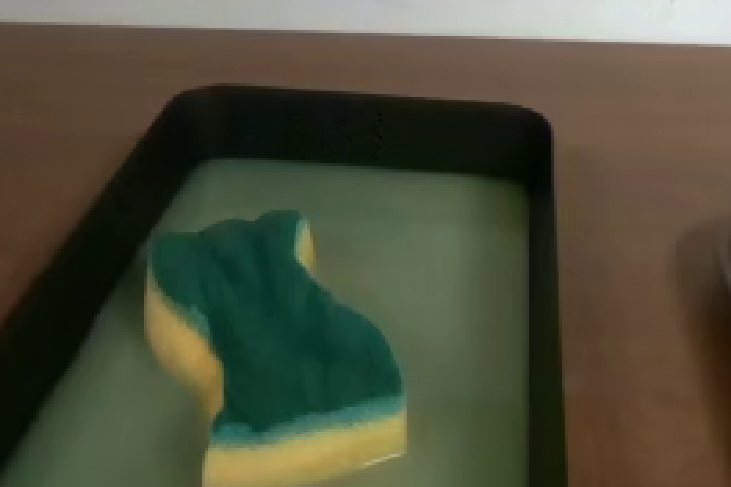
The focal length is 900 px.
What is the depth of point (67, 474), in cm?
29.4
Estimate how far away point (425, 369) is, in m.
0.34
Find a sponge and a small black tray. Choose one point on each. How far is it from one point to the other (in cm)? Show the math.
Sponge: at (283, 361), depth ≈ 29.9 cm
Small black tray: at (247, 123), depth ≈ 46.5 cm
Gap across the image ≈ 9.5 cm
Depth gap = 46.5 - 29.9 = 16.6 cm
Distance = sqrt(gap across the image^2 + depth gap^2) = sqrt(9.5^2 + 16.6^2) = 19.1 cm
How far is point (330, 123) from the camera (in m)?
0.46
